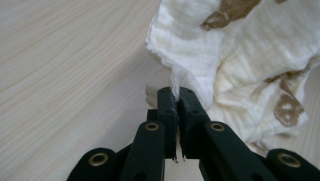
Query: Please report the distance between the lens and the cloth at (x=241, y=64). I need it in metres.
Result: 0.172 m.
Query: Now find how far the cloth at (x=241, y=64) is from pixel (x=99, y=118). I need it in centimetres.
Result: 15.9 cm.
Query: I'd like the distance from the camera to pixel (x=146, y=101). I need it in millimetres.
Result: 180 mm.
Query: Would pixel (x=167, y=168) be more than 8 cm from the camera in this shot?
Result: Yes.
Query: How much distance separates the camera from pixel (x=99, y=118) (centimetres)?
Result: 16.9 cm.
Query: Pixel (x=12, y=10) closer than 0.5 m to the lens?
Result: Yes.
